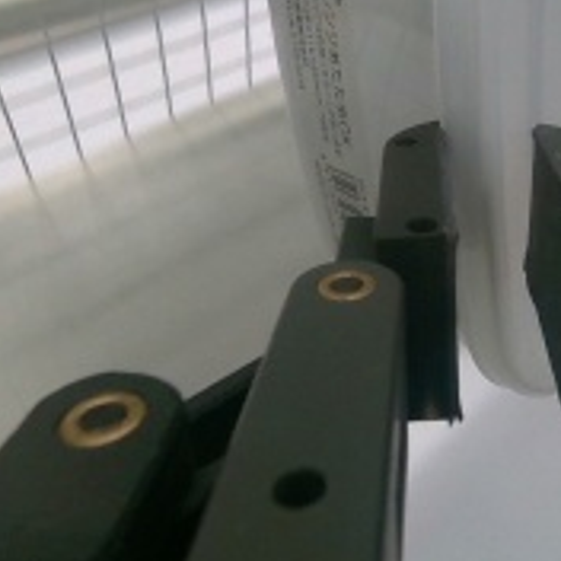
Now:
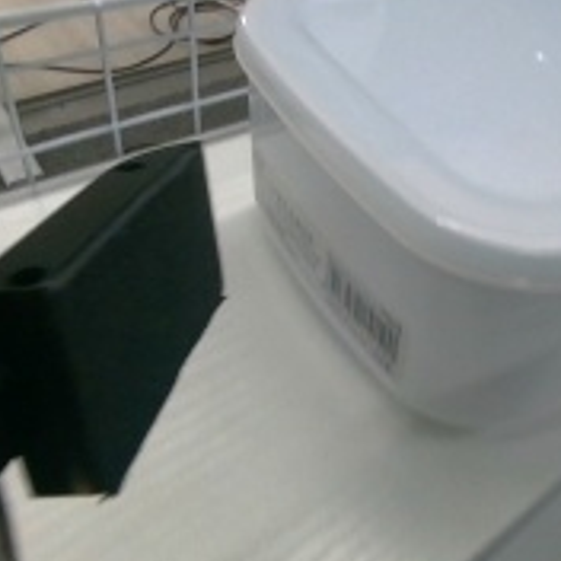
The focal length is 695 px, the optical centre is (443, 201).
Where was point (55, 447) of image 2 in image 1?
on the gripper
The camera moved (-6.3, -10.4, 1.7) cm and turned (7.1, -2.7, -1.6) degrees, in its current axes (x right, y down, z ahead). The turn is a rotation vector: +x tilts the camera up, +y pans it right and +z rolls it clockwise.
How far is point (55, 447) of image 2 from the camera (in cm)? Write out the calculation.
Match in image 1: it moves with the camera, so can't triangulate
Depth ≈ 6.9 cm
